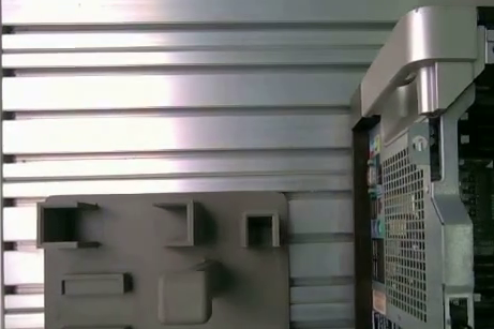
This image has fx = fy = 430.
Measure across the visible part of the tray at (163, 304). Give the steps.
True size ≈ 21.8 cm
Edge pixels: (45, 312), (289, 307)
Size in pixels = √((289 − 45)² + (312 − 307)²) = 244 px
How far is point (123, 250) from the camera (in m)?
0.381
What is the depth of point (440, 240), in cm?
22.8
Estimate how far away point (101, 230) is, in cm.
38.1
